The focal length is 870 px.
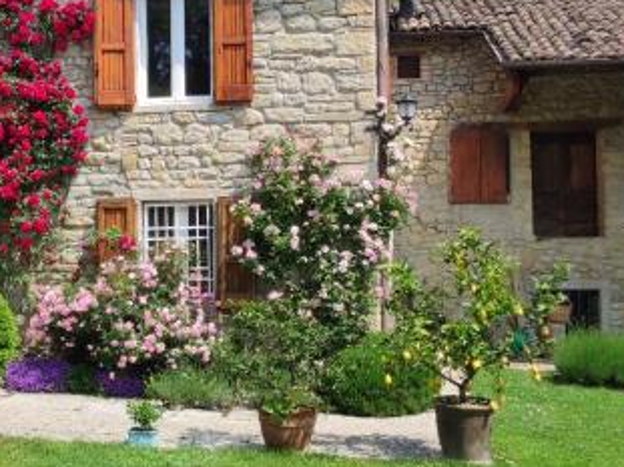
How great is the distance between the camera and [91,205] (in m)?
10.7

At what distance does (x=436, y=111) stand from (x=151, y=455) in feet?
30.3

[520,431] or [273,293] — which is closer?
[520,431]

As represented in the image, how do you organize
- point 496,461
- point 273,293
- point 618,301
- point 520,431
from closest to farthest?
1. point 496,461
2. point 520,431
3. point 273,293
4. point 618,301

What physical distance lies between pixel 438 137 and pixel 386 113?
164 inches

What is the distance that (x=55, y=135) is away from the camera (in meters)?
10.6

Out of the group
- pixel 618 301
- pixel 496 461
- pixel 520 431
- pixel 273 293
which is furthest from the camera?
pixel 618 301

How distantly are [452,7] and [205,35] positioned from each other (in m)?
5.99

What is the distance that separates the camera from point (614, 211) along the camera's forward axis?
14.0 m

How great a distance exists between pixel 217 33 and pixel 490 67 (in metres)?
5.49

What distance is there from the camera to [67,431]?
7.52 metres

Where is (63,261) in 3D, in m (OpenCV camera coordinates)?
(-3.18, 0.35, 10.69)

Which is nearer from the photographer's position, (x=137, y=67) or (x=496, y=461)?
(x=496, y=461)

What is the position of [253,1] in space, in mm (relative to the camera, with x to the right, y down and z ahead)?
(-755, -2874, 10574)

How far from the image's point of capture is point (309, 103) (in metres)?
10.6

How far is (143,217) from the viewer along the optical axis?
10.7 meters

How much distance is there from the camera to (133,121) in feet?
35.3

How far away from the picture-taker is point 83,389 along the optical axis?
976 centimetres

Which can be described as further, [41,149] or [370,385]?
[41,149]

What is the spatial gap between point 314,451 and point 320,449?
14cm

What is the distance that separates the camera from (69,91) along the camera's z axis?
1061 centimetres

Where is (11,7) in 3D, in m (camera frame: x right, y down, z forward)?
(-3.87, -2.90, 10.67)

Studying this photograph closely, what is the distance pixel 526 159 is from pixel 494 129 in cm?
70
